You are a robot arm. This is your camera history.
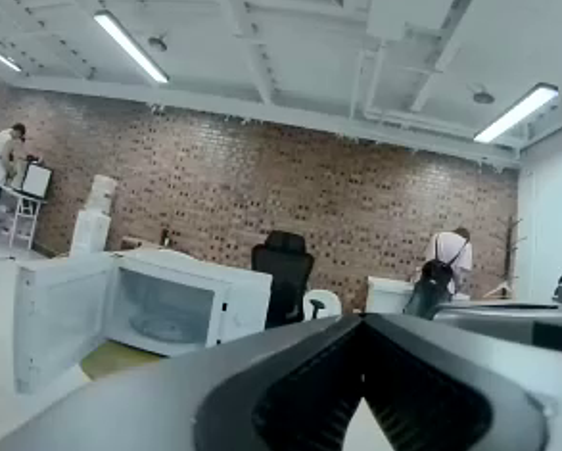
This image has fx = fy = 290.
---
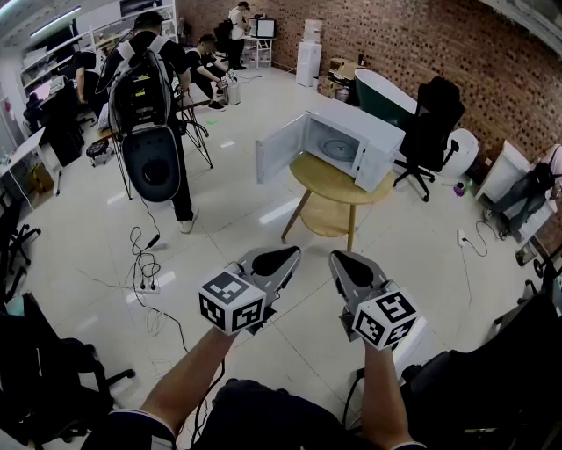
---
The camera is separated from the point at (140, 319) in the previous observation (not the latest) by ninety-three centimetres.
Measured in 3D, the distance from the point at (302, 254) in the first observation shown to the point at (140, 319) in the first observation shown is one hundred seventy-one centimetres.
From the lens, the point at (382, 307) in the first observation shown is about three hundred one centimetres away.
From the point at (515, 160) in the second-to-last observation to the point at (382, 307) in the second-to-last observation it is two hundred fifty-four centimetres.
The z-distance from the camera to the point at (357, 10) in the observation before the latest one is one hundred eighty-six centimetres.
